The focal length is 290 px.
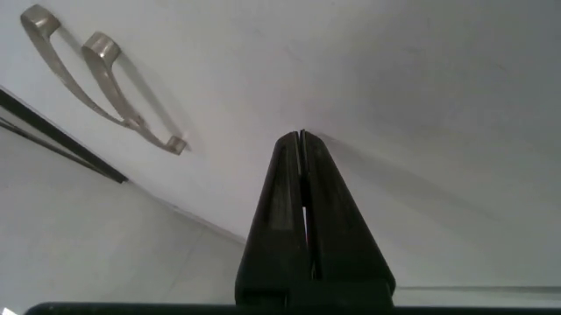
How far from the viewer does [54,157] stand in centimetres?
102.6

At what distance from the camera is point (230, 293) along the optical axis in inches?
31.48
